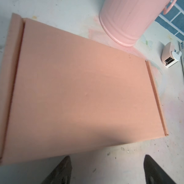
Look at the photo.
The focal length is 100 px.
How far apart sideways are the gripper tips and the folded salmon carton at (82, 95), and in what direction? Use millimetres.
Left: 22mm.
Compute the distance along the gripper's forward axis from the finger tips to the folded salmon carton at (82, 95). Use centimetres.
Roughly 2.9cm.
